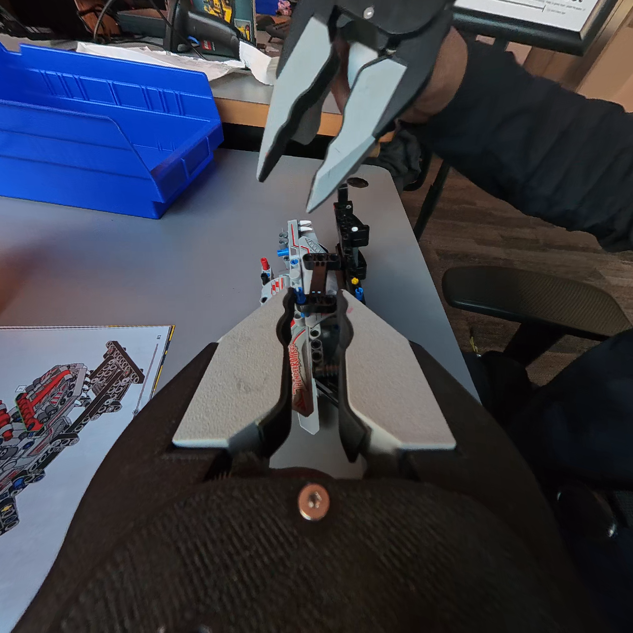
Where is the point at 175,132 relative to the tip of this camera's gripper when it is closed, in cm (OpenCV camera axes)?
(-21.3, -26.5, 25.0)

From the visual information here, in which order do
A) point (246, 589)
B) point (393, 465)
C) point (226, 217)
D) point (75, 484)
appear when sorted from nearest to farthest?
point (246, 589), point (393, 465), point (75, 484), point (226, 217)

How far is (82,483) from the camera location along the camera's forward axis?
0.145m

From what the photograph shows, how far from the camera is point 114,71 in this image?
1.178 feet

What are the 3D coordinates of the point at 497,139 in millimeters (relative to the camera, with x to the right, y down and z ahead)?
(167, -162, 244)

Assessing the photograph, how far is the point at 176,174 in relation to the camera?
30.1cm

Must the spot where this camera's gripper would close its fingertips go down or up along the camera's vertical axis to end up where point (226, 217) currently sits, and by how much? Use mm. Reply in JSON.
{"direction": "up", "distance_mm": 106}

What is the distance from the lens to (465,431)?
0.217ft

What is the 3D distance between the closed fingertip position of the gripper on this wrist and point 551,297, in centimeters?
35.6

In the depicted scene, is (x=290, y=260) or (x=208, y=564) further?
(x=290, y=260)

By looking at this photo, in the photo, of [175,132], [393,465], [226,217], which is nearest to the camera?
[393,465]

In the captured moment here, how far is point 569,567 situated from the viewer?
4.6cm

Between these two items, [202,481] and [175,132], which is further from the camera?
[175,132]

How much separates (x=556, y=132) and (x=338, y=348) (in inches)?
11.12

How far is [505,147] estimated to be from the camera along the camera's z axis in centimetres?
24.7

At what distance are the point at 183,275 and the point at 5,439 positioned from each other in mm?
160

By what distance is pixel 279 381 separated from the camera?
7.9 cm

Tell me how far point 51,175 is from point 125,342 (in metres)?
0.219

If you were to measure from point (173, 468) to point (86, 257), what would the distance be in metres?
0.291

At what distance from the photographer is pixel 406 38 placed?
0.157m

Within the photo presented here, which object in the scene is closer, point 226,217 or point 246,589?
point 246,589

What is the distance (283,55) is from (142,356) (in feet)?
0.761

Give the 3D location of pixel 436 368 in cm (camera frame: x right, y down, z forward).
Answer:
(3.8, 1.7, 8.4)

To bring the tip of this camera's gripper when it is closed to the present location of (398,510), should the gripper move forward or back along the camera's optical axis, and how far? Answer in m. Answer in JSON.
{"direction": "back", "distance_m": 0.104}

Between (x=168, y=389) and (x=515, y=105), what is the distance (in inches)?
13.08

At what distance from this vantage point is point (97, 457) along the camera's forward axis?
15.4 cm

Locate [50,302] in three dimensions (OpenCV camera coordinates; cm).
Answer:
(-22.1, -1.1, 22.0)
